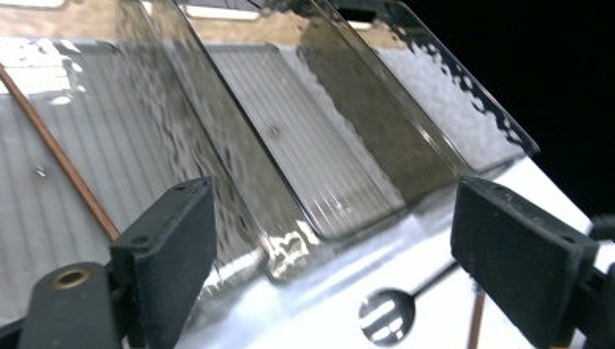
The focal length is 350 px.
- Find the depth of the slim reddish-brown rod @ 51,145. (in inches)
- 8.8 inches
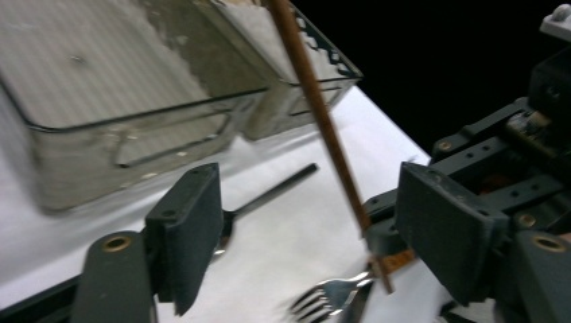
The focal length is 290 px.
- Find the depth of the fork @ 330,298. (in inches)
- 8.9 inches
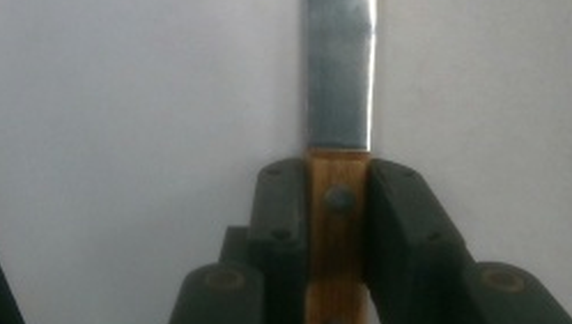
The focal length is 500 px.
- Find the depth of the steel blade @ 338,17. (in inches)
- 3.5 inches
